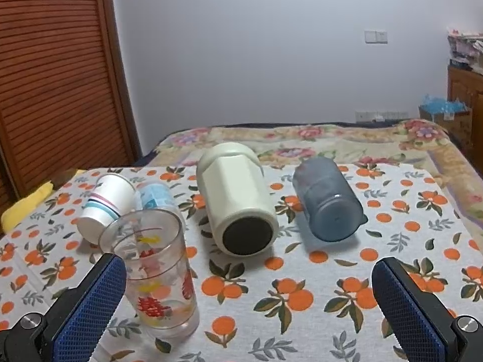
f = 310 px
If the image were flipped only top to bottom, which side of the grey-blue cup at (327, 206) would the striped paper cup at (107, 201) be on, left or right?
left

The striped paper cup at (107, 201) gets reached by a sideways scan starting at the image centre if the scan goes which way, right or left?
left

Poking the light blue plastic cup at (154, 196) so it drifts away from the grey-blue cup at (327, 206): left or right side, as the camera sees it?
right

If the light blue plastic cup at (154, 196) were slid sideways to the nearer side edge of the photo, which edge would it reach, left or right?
left

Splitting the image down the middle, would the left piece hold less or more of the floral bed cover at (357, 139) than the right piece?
less

